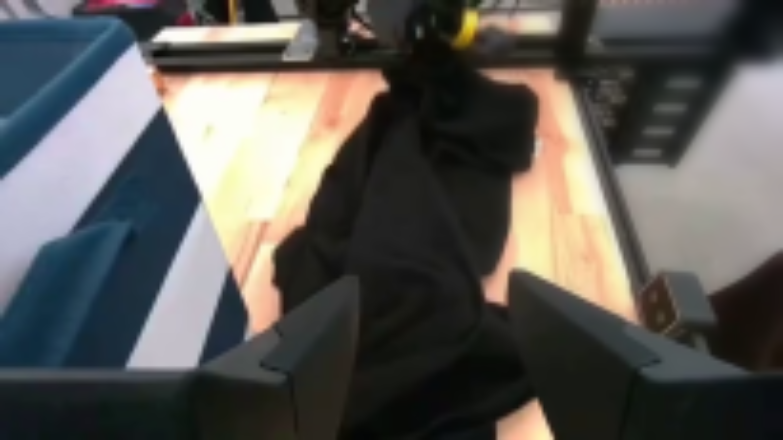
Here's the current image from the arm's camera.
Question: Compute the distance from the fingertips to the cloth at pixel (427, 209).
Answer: 271 mm

